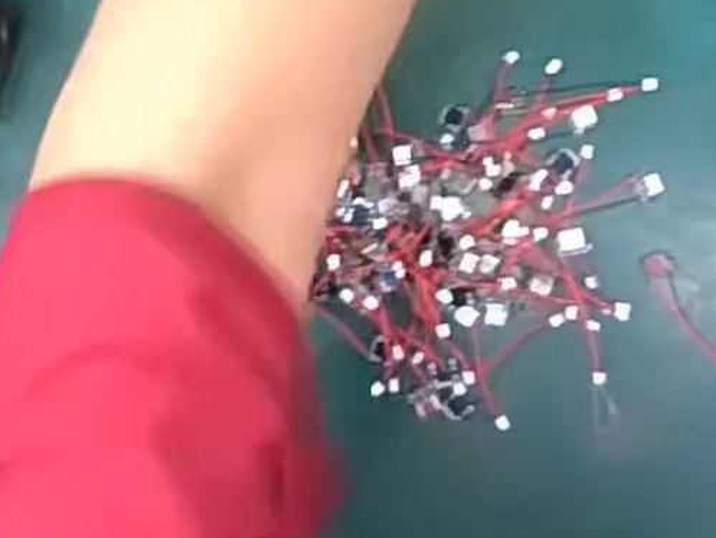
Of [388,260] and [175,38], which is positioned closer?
[175,38]

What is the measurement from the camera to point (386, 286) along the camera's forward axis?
17.21 inches

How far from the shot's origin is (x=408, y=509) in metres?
0.434

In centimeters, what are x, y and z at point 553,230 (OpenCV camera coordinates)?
(7.9, -1.6, 42.3)

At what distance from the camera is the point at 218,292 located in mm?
247

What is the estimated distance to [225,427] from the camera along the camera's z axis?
0.240 m

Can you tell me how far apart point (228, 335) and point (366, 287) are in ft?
0.638

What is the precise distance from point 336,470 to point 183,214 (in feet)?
0.693

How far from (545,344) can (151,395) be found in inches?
9.31

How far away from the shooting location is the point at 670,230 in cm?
41.9

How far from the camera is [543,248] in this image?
42.5cm

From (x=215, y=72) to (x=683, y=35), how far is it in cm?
22.6

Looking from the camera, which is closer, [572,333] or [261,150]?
[261,150]

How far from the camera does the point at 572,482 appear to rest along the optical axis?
0.431 m

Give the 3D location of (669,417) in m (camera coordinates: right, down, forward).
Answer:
(0.125, 0.059, 0.425)

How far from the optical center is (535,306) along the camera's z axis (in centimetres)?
42.9

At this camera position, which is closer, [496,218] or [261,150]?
[261,150]

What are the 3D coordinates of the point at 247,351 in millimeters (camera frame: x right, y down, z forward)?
(-26, 19, 249)

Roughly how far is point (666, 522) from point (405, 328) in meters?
0.130

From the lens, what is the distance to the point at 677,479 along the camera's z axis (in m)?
0.426

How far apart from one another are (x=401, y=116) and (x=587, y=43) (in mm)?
81
